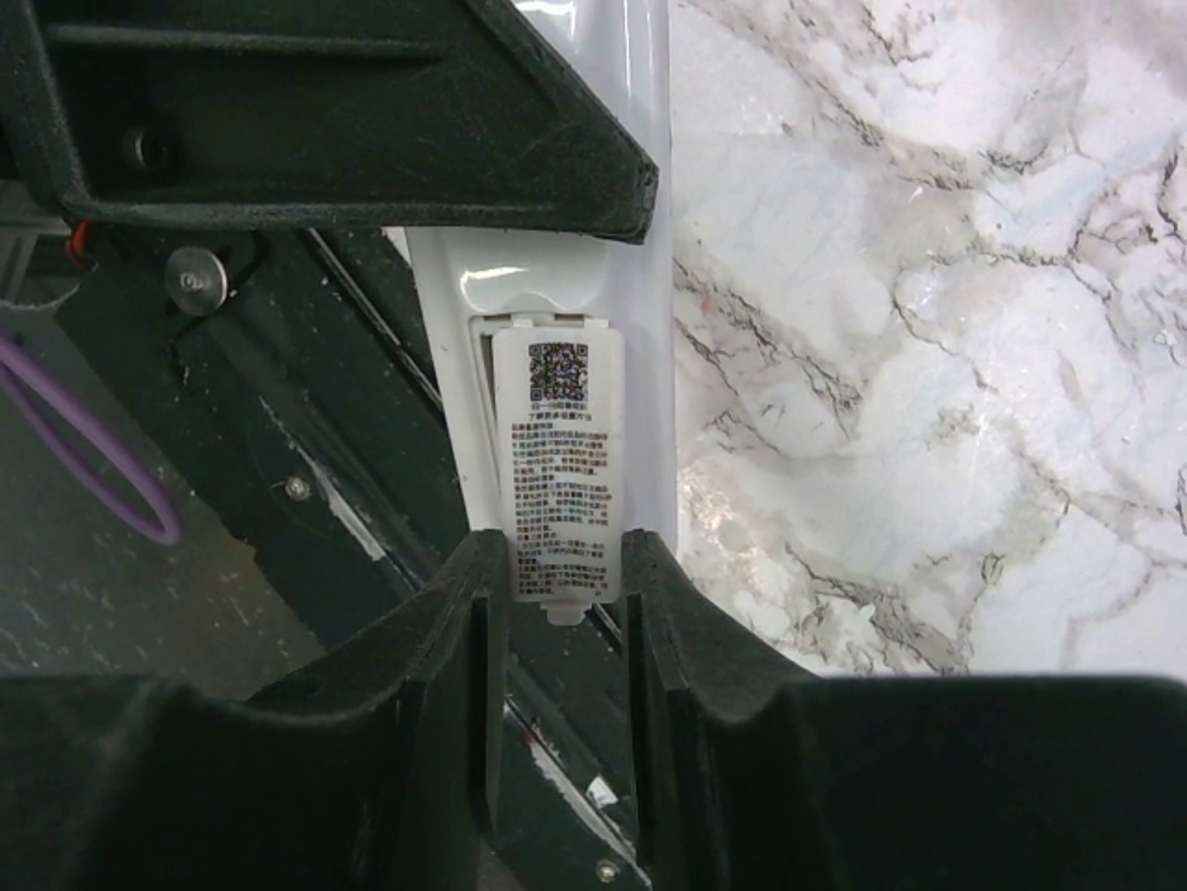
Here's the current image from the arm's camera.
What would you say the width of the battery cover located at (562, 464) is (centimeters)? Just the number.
2.3

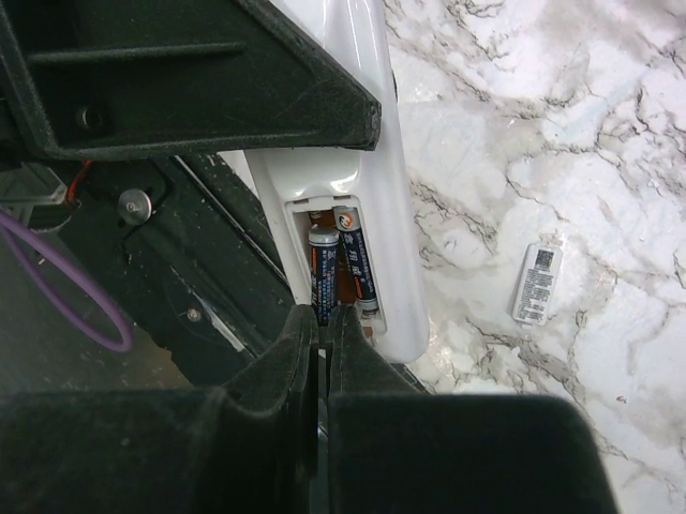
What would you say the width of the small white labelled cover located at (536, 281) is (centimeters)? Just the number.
2.6

